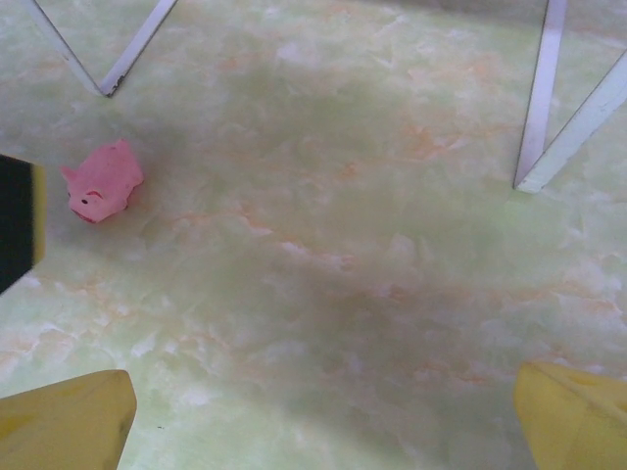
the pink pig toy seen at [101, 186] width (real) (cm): 4
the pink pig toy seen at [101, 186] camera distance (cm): 21
